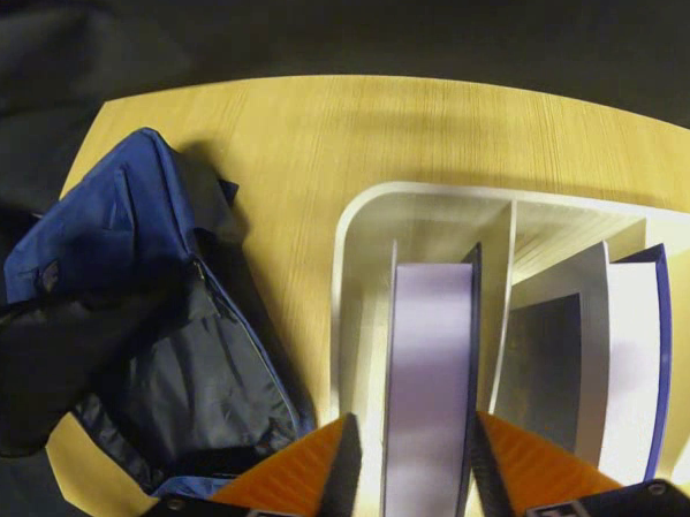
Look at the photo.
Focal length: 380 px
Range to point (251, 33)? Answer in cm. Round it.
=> around 30cm
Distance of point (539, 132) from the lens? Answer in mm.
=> around 366mm
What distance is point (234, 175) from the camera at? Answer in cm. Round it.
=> around 39cm
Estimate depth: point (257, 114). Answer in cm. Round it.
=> around 40cm
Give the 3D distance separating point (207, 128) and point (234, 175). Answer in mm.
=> around 89mm
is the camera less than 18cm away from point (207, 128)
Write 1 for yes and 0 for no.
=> 0
